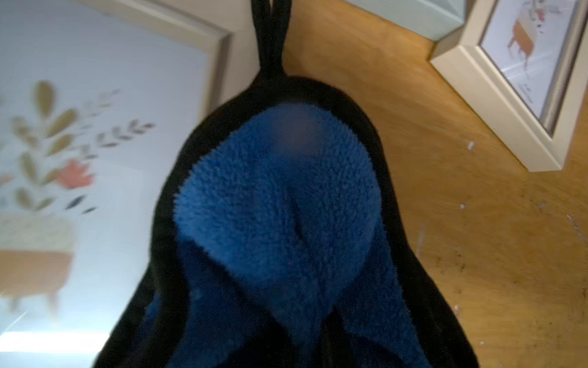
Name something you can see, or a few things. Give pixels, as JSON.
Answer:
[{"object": "glass", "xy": [110, 227]}, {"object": "cloth", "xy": [277, 210]}]

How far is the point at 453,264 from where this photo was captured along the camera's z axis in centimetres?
17.6

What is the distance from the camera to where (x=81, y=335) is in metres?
0.093

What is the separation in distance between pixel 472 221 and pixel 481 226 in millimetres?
13

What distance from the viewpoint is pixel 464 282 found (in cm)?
18.1

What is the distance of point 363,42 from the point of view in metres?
0.147

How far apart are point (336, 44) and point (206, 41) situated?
0.076 metres

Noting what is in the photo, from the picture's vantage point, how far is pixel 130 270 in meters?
0.099

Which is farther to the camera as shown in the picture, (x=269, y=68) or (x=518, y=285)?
(x=518, y=285)

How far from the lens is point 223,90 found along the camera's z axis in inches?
4.52

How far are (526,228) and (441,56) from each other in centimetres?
17.4

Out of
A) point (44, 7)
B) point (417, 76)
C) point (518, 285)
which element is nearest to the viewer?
point (44, 7)

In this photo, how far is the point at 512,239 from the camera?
20.4 cm

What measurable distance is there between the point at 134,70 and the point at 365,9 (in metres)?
0.139

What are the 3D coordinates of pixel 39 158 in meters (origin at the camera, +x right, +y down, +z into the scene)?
(-0.102, -0.010, 0.090)

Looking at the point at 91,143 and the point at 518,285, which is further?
the point at 518,285

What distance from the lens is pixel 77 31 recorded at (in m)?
0.094

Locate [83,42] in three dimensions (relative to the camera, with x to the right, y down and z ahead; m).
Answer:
(-0.089, -0.056, 0.095)
